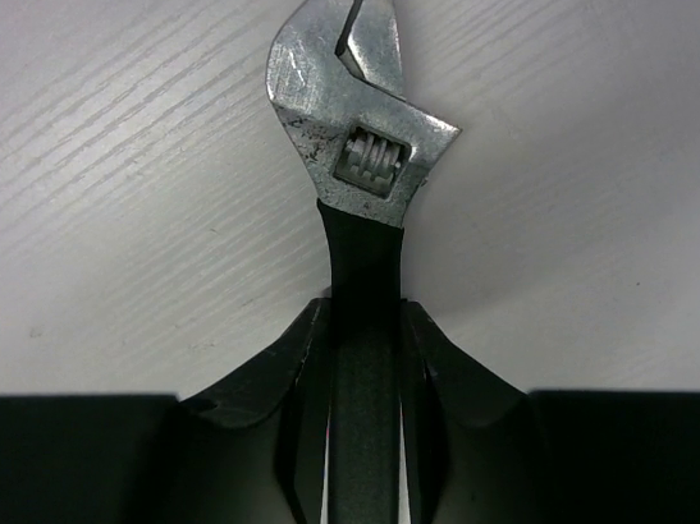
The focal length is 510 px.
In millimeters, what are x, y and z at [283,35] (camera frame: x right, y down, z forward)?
(-15, -53, 116)

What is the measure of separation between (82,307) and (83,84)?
2.53 inches

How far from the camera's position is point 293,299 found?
148mm

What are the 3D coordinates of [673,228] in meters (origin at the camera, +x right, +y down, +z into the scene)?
(0.090, -0.009, 0.136)

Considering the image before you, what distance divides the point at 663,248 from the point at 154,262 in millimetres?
144

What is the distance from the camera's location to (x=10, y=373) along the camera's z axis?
0.16 meters

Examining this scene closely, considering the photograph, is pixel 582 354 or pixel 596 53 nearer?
pixel 596 53

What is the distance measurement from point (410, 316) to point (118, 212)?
8.5cm

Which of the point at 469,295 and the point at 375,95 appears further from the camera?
the point at 469,295

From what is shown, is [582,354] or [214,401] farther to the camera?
[582,354]

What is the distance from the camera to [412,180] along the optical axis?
0.414ft

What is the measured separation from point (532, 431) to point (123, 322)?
14.5 centimetres

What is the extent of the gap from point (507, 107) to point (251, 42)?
0.07 meters

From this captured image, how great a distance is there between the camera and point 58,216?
0.466 ft

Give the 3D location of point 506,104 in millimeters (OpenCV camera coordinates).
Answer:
(40, -40, 126)

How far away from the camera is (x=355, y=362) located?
5.76 inches

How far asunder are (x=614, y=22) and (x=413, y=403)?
0.11 m

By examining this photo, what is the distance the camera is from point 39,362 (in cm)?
15.9

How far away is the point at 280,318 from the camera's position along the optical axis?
0.494 feet

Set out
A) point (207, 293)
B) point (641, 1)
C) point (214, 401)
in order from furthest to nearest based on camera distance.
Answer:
1. point (207, 293)
2. point (641, 1)
3. point (214, 401)

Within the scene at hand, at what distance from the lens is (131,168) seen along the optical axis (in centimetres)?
13.6

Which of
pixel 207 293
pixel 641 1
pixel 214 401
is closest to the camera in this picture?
pixel 214 401

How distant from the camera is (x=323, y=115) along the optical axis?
0.12 m
